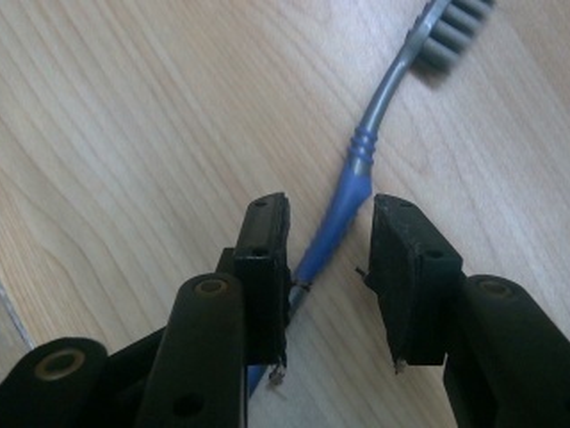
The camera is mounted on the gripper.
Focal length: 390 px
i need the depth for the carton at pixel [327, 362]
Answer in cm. no carton in this image
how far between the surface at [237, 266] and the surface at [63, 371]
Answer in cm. about 3.3 cm
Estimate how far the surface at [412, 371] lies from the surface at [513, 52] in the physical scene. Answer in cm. about 10.8 cm
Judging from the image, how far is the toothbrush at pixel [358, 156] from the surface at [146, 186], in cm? about 7.5 cm
